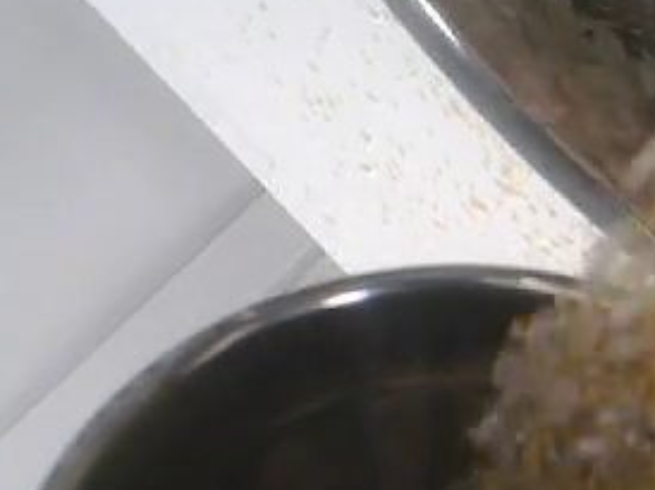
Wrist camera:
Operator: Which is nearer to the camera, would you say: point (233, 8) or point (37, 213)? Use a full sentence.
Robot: Looking at point (233, 8) and point (37, 213), what sits nearer the lens is point (233, 8).
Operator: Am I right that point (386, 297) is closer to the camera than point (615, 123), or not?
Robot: yes
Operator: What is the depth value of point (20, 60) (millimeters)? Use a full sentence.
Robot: In camera coordinates, point (20, 60) has a depth of 860 mm.
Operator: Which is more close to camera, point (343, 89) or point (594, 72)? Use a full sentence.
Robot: Looking at point (343, 89) and point (594, 72), what sits nearer the lens is point (594, 72).
